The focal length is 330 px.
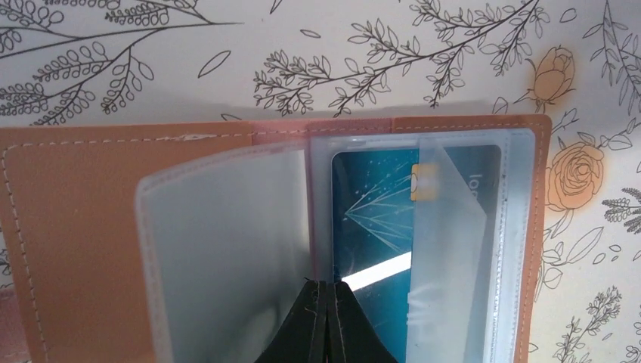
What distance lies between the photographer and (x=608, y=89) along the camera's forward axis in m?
0.120

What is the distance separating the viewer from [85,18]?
8.0 cm

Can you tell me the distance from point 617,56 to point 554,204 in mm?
58

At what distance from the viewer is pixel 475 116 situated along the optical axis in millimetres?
108

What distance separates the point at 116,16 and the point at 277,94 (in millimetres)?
44

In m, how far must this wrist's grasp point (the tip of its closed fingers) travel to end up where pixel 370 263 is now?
0.016

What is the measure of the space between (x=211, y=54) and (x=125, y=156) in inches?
1.38

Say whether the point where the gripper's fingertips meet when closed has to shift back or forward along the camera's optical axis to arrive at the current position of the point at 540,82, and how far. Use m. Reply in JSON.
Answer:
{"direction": "forward", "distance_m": 0.018}

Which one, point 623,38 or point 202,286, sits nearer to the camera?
point 202,286

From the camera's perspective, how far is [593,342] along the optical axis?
144 mm

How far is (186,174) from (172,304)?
38mm

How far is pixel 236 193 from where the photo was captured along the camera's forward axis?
91mm

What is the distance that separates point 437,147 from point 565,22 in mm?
69

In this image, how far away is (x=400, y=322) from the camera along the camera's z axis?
10.4 cm

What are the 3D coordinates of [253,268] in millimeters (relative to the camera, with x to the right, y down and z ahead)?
(-20, 26, 96)

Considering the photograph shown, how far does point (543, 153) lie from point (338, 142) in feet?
0.263

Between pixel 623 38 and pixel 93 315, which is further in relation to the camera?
pixel 623 38

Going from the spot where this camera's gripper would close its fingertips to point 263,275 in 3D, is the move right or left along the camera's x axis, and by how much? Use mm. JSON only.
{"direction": "left", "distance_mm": 19}

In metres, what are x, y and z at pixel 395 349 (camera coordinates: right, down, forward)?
(0.024, 0.055, 0.106)

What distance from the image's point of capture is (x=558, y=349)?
140 millimetres

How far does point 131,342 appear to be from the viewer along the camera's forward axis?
0.305 ft

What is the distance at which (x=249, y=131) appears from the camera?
91 millimetres

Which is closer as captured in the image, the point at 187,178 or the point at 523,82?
the point at 187,178

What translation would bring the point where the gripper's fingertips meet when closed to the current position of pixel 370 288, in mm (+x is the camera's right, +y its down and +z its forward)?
(13, -1, 5)

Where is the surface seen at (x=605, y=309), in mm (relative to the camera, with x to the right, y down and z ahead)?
(124, 56, 142)
